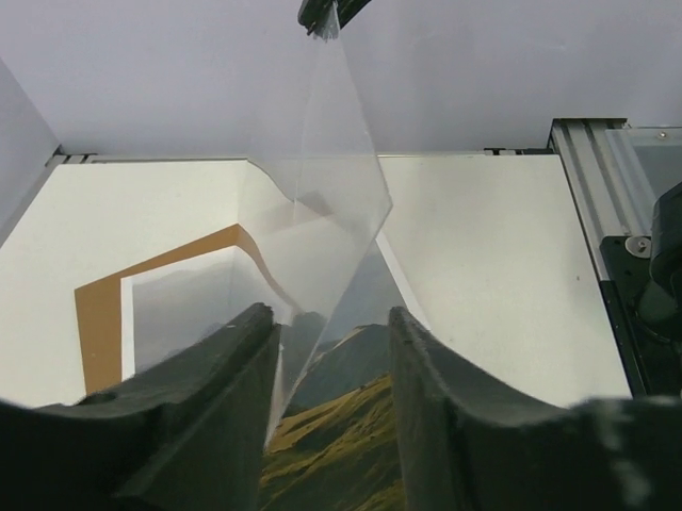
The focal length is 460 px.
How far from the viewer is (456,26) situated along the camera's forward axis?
53.6cm

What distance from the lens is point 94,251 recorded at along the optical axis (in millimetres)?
560

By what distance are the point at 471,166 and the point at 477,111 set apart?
0.086 meters

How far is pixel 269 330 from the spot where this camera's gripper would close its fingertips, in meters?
0.024

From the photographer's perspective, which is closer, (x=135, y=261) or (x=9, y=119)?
(x=135, y=261)

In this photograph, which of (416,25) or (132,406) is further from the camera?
(416,25)

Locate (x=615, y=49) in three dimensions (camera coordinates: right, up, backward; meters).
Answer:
(0.325, 0.244, -0.541)

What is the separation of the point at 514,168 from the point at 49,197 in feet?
2.044

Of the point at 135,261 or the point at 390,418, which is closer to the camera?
the point at 390,418

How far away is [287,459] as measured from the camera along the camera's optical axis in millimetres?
384

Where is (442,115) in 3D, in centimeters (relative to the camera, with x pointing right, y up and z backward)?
(13.8, 18.9, -62.3)

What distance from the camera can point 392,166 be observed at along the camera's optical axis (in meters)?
0.602

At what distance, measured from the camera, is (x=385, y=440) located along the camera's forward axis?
0.386m

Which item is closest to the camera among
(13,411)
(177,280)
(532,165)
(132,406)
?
(13,411)

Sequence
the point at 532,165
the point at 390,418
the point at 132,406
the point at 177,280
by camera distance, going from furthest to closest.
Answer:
the point at 532,165 → the point at 177,280 → the point at 390,418 → the point at 132,406

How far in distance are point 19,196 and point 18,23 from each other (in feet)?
0.743

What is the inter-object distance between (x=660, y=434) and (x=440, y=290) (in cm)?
45.3

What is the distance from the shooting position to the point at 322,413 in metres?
0.407

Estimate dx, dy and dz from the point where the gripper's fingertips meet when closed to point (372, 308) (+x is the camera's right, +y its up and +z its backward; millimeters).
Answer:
(36, -35, -320)

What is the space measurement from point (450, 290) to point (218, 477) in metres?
0.412

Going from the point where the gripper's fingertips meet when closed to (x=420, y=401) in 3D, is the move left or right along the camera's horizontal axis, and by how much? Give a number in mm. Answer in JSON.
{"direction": "right", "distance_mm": 18}

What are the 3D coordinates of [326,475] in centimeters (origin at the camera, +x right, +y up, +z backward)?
(-1.2, -18.0, -37.3)

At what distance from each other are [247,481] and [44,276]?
0.545 metres

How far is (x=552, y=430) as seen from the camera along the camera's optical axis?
0.036 m

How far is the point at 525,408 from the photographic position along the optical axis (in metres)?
0.067

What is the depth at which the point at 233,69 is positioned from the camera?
23.72 inches

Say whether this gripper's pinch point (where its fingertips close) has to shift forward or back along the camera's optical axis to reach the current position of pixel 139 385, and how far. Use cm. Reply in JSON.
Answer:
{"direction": "back", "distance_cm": 6.8}
